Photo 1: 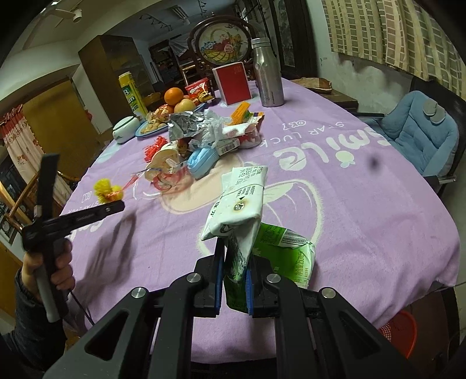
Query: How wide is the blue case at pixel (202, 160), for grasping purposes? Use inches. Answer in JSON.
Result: {"value_in": 1.7}
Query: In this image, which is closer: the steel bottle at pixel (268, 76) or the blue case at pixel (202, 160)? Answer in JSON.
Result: {"value": "blue case"}
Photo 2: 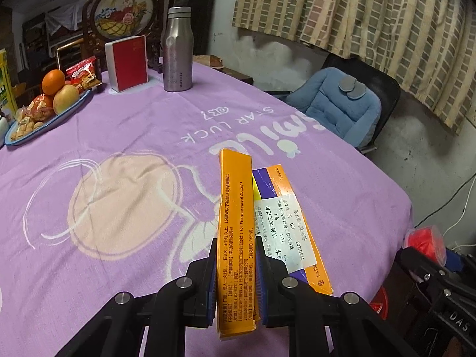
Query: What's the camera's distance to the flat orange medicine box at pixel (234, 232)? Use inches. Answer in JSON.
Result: {"value_in": 4.1}
